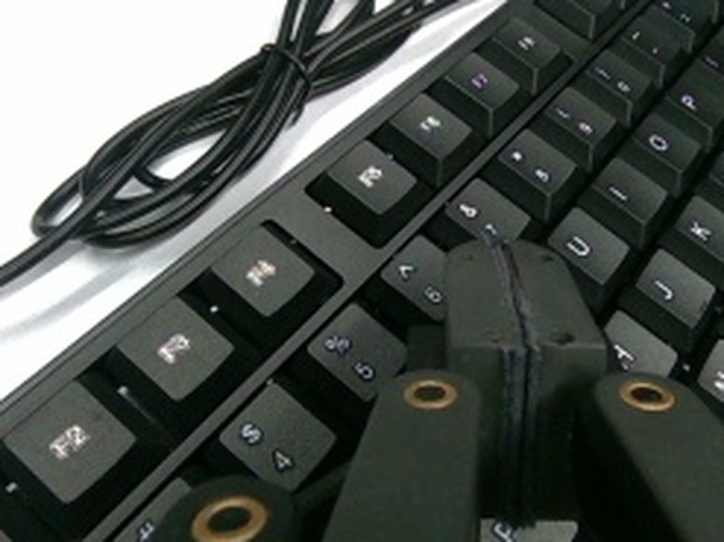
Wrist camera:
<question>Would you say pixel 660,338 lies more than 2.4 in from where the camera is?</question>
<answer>Yep</answer>
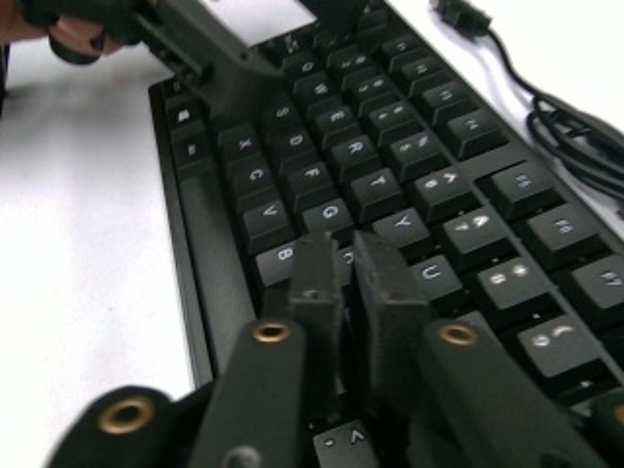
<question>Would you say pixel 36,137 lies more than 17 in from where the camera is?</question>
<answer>Nope</answer>
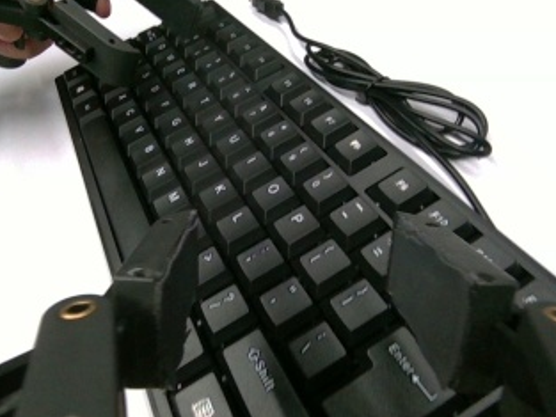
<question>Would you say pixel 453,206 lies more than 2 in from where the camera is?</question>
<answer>Yep</answer>
